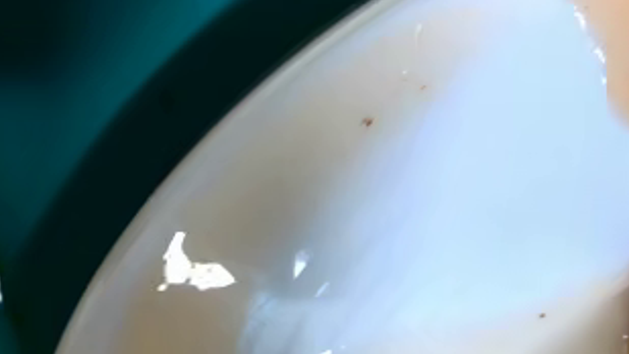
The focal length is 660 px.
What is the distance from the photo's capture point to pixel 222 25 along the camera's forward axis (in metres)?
0.090

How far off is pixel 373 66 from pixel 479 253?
0.041 meters

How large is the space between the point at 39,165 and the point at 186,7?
0.098 ft

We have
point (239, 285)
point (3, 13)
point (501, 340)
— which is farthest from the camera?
point (501, 340)

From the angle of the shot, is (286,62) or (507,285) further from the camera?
(507,285)

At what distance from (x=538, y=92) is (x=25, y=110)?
7.5 cm

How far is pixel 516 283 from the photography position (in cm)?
12.5

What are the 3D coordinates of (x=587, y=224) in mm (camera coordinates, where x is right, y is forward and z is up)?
(47, 123, -9)

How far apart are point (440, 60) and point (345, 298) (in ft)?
0.137

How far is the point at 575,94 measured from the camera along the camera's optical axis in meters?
0.109

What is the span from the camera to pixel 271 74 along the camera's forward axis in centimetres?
9.3

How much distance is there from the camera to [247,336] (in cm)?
11.0

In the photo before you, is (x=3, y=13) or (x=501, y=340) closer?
(x=3, y=13)

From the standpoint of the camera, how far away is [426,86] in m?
0.100

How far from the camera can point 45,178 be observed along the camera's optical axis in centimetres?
9.1

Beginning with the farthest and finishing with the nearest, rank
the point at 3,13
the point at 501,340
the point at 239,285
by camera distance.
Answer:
the point at 501,340, the point at 239,285, the point at 3,13

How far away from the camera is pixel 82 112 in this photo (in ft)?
0.290

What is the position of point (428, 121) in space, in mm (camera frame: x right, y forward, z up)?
(16, 103, 8)

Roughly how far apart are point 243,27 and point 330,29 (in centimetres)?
1.2

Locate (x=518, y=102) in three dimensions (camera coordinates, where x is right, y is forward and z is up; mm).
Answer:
(30, 107, 11)

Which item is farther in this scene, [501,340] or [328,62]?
[501,340]

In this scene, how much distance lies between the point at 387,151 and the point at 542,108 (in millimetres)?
25

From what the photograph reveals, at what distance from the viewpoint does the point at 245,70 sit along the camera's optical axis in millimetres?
93
